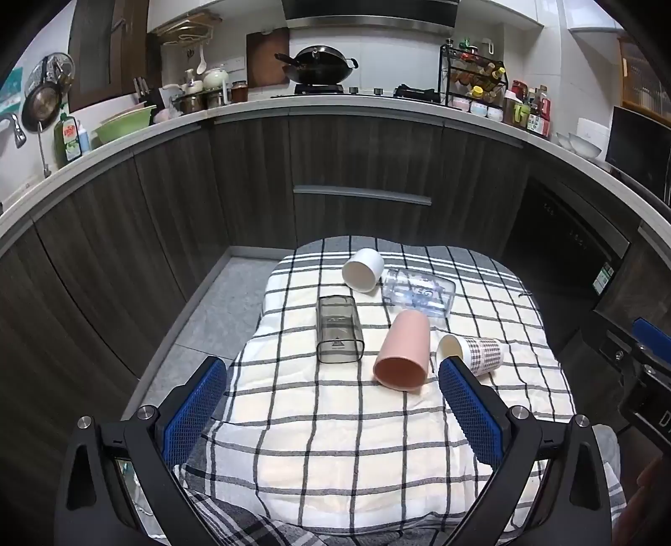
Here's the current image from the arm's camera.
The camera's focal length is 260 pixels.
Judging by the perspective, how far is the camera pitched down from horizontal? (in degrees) 39 degrees
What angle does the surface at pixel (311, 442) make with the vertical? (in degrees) 90 degrees
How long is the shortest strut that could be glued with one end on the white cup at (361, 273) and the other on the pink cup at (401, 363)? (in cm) 9.6 centimeters
